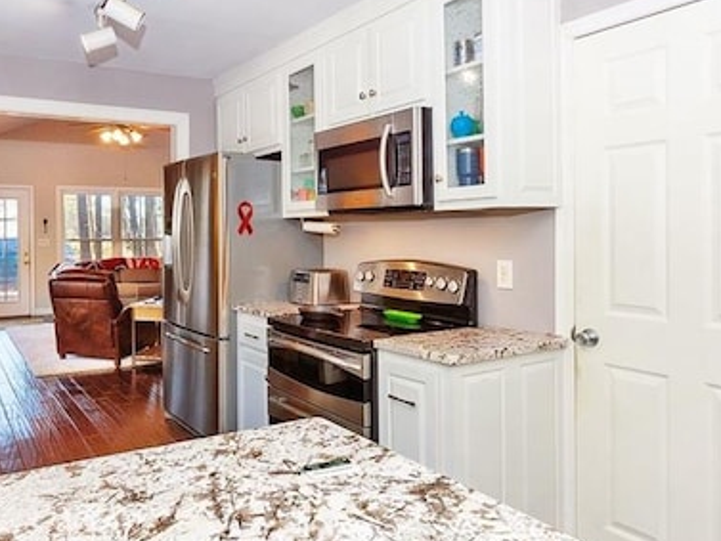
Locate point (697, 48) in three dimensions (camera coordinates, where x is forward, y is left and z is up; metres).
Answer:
(2.04, -1.03, 0.70)

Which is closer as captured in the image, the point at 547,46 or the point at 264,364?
the point at 547,46

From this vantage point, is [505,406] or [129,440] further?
[129,440]

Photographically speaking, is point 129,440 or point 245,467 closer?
point 245,467

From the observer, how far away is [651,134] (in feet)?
7.05

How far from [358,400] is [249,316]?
40.8 inches

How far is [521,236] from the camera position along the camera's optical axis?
254cm

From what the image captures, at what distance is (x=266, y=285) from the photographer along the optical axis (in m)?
3.45

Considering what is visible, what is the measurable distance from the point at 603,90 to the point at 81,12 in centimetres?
232

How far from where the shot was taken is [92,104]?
3538mm

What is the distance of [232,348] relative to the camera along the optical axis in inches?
130

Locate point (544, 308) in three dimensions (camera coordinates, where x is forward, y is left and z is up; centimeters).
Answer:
(246, -69, -15)

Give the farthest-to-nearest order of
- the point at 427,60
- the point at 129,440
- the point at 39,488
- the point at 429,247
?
the point at 129,440 → the point at 429,247 → the point at 427,60 → the point at 39,488

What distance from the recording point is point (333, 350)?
2.50 metres

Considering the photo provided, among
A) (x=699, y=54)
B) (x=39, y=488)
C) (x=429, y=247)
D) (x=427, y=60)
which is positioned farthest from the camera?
(x=429, y=247)

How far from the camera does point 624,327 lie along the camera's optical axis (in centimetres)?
227

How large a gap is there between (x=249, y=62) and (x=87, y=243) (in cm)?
621

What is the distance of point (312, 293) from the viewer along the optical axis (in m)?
3.33

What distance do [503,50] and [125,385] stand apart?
3.92 metres

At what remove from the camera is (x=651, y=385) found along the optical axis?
86.9 inches

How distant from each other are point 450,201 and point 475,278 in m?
0.44

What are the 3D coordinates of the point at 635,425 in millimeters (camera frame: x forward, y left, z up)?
(2254, -931, -533)

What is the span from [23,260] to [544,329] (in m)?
8.03
